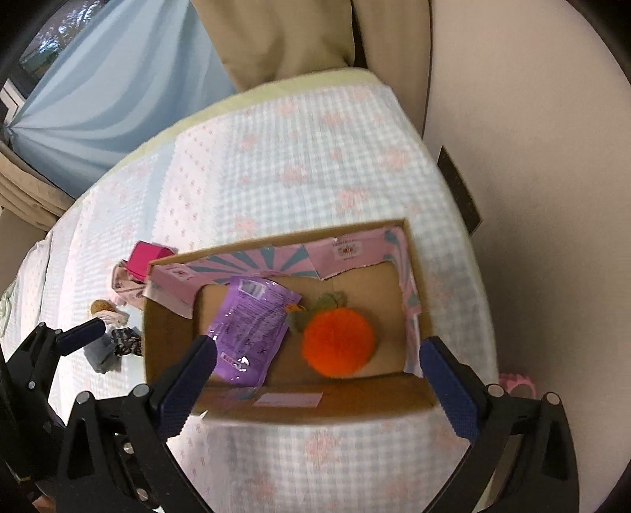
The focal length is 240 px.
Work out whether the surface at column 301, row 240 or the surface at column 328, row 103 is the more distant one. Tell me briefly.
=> It's the surface at column 328, row 103.
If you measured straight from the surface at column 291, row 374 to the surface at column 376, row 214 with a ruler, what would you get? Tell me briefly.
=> Close to 236 mm.
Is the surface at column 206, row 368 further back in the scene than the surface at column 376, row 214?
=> Nope.
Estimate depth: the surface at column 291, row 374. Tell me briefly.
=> Close to 276 mm.
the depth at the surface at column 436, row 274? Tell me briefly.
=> That's 277 mm.
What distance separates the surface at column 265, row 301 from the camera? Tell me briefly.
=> Maybe 302 mm.
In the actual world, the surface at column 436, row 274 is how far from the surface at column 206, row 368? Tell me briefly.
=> Around 272 mm.
